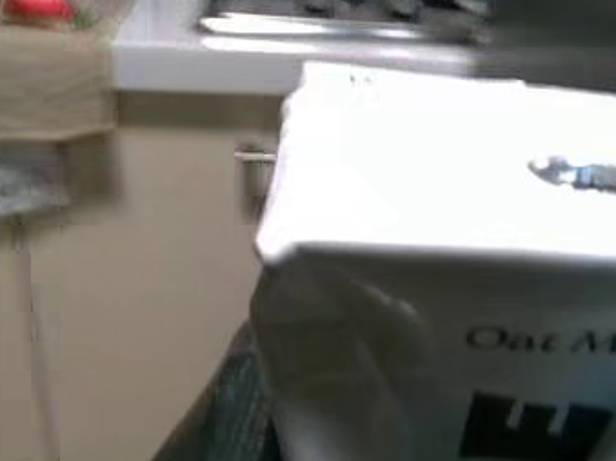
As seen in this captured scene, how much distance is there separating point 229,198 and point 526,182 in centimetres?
58.5

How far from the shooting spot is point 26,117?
56.5 cm

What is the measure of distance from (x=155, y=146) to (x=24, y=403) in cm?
29.4

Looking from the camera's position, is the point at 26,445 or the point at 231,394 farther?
the point at 26,445

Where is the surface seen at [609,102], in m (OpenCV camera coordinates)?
(0.031, -0.013, 0.074)

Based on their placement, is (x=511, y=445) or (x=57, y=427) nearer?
(x=511, y=445)

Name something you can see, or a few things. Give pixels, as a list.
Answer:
- white carton (533, 365)

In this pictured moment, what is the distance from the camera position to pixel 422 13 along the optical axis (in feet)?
2.253

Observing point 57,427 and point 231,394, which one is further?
point 57,427

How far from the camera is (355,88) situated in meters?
0.074

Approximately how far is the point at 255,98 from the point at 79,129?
13.6cm

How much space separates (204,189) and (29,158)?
13.7cm

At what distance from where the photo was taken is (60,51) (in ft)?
1.817

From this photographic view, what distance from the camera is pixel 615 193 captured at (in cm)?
5.9

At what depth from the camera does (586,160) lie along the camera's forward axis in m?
0.062

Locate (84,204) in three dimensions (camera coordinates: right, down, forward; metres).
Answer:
(-0.185, -0.021, 0.630)

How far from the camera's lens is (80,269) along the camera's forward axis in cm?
65.7

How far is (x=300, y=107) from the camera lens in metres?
0.070
